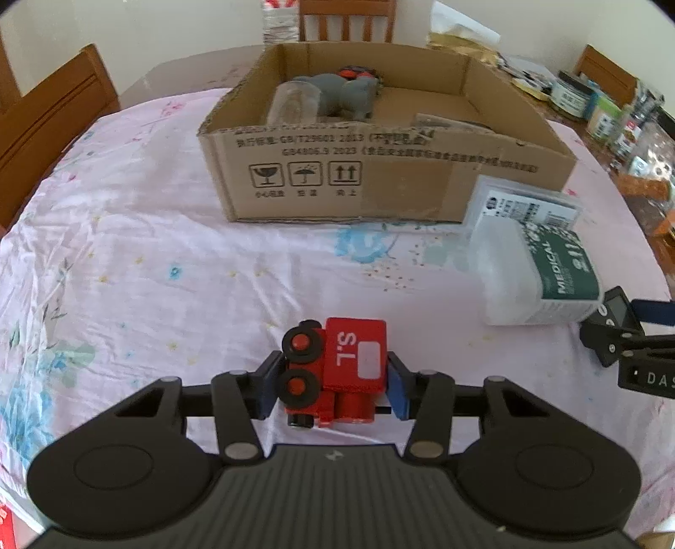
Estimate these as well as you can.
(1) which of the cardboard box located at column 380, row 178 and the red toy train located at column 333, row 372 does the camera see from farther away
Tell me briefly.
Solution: Probably the cardboard box.
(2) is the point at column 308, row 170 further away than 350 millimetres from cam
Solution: No
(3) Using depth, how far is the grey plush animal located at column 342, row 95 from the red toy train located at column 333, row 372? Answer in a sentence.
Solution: It's about 239 millimetres.
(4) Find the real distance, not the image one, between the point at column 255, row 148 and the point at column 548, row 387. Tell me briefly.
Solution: Roughly 225 millimetres in a straight line.
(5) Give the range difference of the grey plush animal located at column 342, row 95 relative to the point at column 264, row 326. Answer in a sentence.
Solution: The grey plush animal located at column 342, row 95 sits 73 millimetres further back.
